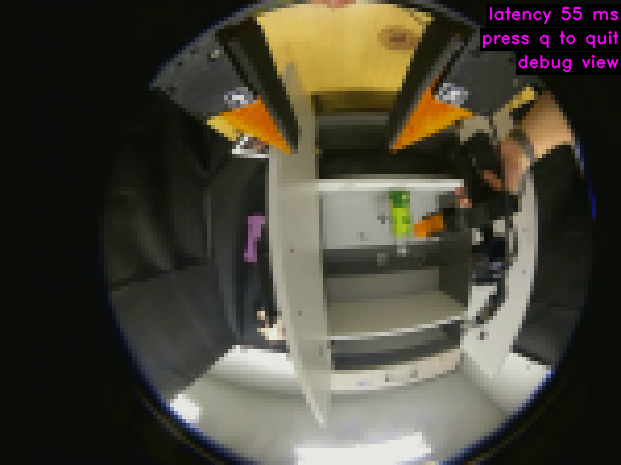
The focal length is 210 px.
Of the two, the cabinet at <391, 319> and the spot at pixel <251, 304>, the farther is the spot at pixel <251, 304>.
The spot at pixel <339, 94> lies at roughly 51.0 cm from the camera.
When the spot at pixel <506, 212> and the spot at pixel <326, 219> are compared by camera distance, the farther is the spot at pixel <326, 219>.
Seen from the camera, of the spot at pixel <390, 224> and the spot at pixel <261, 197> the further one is the spot at pixel <261, 197>.
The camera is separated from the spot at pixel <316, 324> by 36.5 cm.
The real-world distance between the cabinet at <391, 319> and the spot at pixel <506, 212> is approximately 50.4 cm.
